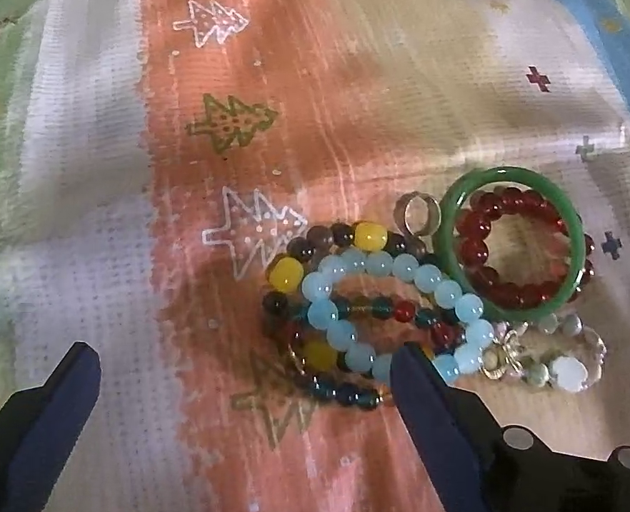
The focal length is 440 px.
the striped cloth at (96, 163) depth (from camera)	7.0 in
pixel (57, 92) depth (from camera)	7.4 in
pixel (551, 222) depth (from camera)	8.0 in
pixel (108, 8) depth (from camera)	8.2 in
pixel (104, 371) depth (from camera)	5.9 in
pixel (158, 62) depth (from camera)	8.0 in
